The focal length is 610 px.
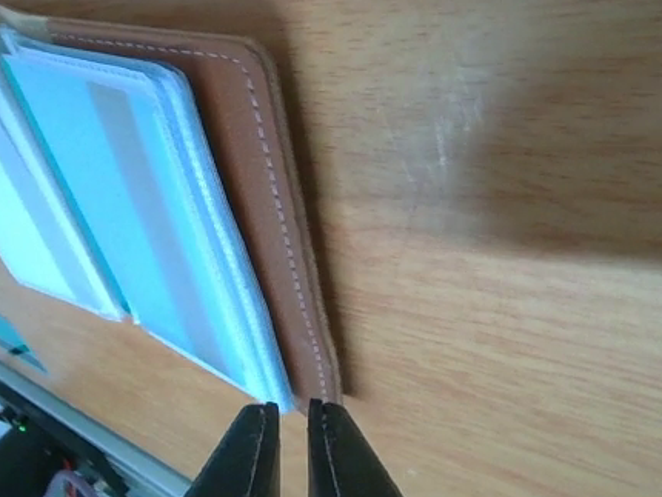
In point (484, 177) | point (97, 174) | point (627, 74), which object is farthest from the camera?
point (97, 174)

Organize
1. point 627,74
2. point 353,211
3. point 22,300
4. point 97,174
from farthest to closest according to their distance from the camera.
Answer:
1. point 22,300
2. point 97,174
3. point 353,211
4. point 627,74

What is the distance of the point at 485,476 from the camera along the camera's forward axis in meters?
0.145

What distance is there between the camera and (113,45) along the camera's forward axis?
0.110 m

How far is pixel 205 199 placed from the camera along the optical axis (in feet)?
0.373

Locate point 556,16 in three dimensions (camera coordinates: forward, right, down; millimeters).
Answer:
(69, 26, -26)

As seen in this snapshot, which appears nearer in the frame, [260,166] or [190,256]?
[260,166]

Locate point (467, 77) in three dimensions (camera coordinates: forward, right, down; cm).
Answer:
(8.1, 1.8, -2.3)

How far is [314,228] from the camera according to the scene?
0.121 metres

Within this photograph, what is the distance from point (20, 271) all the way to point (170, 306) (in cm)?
8.9

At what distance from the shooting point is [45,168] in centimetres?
15.1

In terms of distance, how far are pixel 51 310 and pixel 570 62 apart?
10.90 inches

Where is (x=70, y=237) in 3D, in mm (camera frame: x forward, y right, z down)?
(167, -74, -3)

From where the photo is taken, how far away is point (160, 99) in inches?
3.97

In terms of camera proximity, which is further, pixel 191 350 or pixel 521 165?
pixel 191 350

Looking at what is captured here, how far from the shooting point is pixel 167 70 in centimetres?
9.9

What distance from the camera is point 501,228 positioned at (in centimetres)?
9.4

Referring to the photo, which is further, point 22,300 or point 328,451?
point 22,300

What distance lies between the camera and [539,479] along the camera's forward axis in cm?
13.3

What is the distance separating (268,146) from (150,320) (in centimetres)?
9.2

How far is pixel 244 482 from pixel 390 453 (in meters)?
0.105

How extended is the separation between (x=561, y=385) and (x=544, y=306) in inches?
0.73

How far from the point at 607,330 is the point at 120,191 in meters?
0.100
